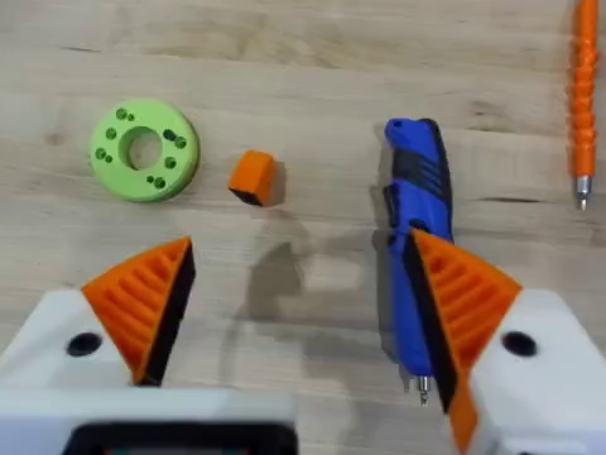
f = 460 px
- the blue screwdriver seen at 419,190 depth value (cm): 37
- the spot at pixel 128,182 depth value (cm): 39
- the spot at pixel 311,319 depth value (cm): 40
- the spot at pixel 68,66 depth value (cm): 41
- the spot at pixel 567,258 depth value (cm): 40
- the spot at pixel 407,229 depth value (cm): 36
